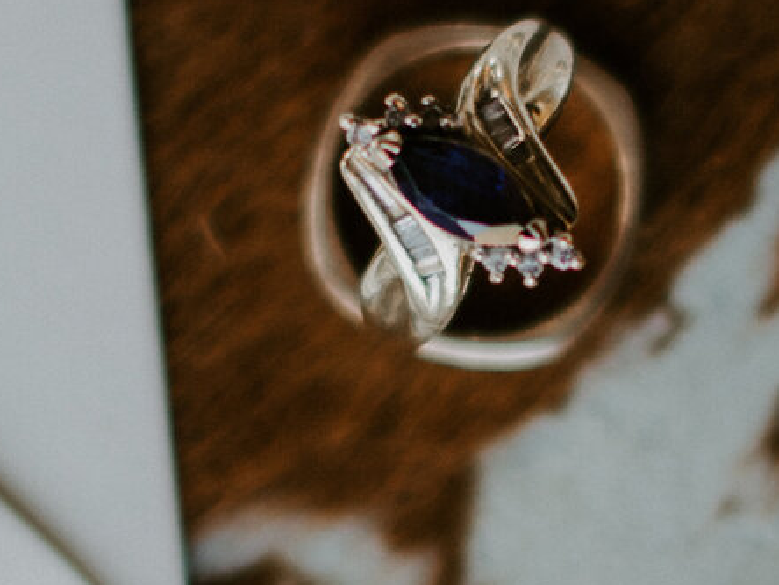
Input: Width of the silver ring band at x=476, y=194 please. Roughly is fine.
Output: About 2 centimeters.
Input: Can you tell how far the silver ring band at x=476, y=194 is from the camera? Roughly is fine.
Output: About 17 centimeters.
